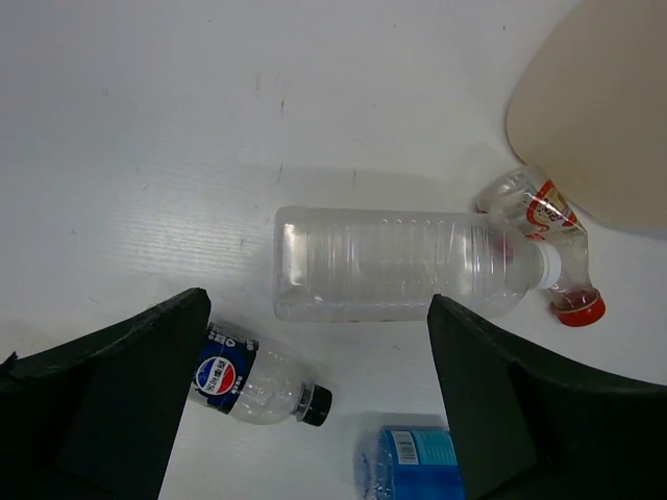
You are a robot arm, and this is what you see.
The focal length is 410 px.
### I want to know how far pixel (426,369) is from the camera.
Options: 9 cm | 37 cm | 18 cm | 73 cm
37 cm

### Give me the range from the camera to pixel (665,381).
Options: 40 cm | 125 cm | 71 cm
40 cm

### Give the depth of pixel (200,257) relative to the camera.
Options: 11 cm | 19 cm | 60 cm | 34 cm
34 cm

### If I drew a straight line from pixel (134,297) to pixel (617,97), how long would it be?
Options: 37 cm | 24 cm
37 cm

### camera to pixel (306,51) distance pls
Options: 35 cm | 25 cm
35 cm

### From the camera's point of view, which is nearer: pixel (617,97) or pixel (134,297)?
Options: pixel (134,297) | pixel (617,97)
pixel (617,97)

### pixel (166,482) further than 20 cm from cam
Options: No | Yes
Yes

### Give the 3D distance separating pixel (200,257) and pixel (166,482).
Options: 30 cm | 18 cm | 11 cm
18 cm

